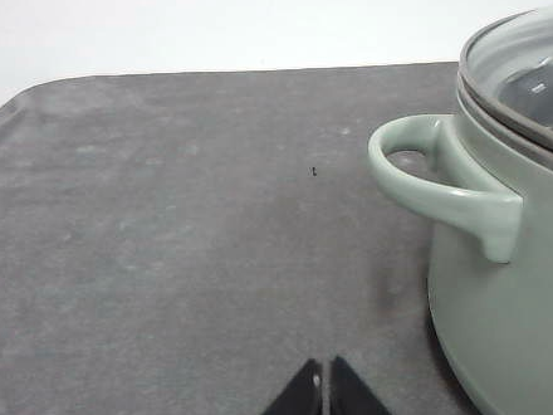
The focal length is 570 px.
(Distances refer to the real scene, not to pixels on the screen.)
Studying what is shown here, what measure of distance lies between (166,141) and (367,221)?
24.5 centimetres

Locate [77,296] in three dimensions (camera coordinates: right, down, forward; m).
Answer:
(-0.121, 0.055, 0.362)

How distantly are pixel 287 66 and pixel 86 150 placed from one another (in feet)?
0.954

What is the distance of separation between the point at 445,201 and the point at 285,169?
31.9 centimetres

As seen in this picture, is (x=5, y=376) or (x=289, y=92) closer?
(x=5, y=376)

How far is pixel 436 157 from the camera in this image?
0.232 m

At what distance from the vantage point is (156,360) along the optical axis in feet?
1.006

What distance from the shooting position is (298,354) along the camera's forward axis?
0.981 ft

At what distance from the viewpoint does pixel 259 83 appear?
0.701m

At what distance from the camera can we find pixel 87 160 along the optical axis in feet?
1.770

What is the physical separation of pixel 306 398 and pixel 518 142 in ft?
0.364

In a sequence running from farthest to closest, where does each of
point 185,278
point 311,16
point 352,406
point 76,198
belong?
point 311,16
point 76,198
point 185,278
point 352,406

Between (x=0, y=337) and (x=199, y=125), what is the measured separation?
0.317 m

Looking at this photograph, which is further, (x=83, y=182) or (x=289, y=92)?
(x=289, y=92)

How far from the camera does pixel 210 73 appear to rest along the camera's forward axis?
753 mm

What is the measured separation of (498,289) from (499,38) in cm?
13.2

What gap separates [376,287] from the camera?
34.0 cm

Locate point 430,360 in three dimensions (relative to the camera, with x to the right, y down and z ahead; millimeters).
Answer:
(79, 79, 285)

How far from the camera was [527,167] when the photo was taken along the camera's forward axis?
167 millimetres

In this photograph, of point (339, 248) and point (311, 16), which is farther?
point (311, 16)

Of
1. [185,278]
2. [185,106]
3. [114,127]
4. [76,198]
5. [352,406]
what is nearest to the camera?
[352,406]

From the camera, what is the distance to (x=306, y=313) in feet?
1.071

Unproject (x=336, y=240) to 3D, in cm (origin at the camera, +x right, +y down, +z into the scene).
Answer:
(4.1, 2.3, 38.9)
